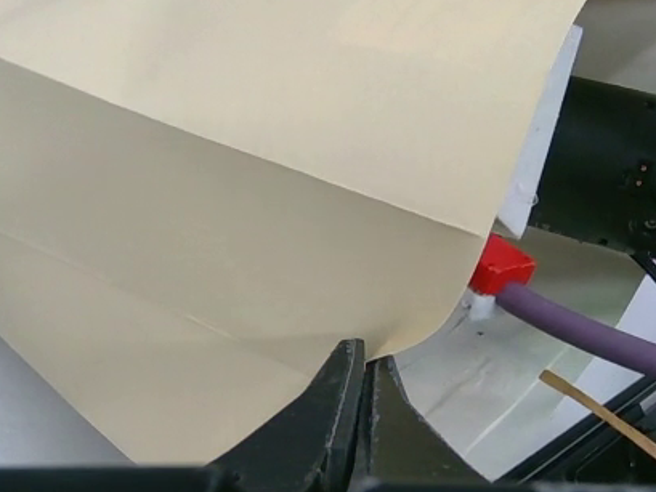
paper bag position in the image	<199, 138>
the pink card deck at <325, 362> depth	no pink card deck in view
